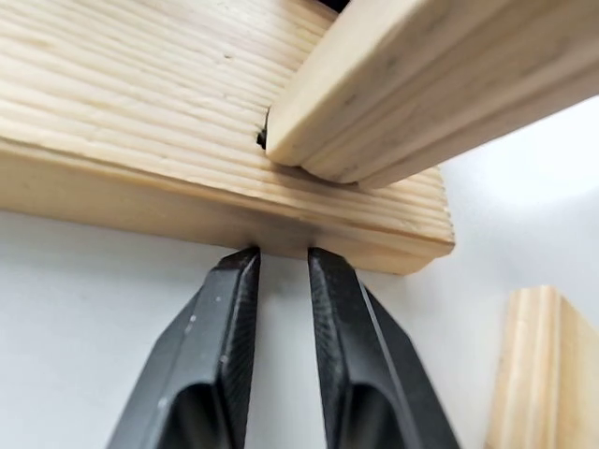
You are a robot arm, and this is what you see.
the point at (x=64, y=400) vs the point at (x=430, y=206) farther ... the point at (x=430, y=206)
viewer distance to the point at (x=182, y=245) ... 0.09 m
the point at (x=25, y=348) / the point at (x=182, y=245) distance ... 0.04 m
